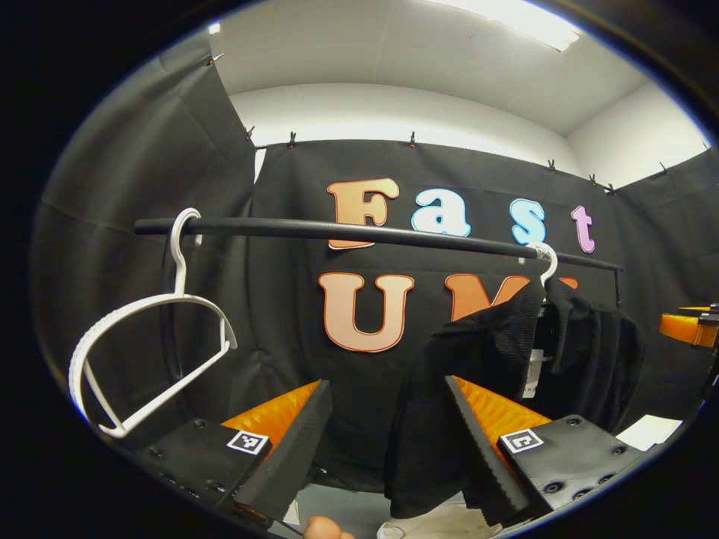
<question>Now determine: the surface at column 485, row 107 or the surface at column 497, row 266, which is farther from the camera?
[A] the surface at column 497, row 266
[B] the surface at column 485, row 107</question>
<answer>B</answer>
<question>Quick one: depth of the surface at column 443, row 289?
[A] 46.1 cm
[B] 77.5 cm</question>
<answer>B</answer>
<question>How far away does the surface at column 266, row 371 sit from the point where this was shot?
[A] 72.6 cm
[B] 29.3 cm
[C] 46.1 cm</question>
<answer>A</answer>
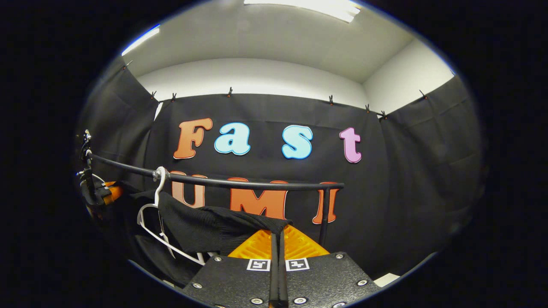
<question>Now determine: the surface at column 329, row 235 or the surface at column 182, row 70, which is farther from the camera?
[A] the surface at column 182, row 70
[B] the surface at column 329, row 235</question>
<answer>A</answer>
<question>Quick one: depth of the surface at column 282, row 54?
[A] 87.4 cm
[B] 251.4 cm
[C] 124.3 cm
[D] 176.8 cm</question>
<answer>D</answer>
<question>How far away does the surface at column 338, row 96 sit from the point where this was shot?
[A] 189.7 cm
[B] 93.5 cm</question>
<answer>A</answer>
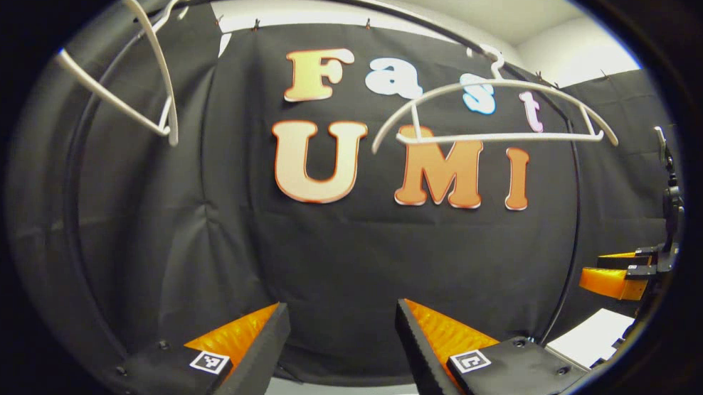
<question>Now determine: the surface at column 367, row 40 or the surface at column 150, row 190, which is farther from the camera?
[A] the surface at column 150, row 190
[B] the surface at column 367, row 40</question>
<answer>B</answer>
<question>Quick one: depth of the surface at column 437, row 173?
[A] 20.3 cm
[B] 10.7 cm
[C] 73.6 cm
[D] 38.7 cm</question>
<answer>C</answer>
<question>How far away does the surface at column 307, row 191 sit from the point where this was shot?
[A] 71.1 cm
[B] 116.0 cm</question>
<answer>A</answer>
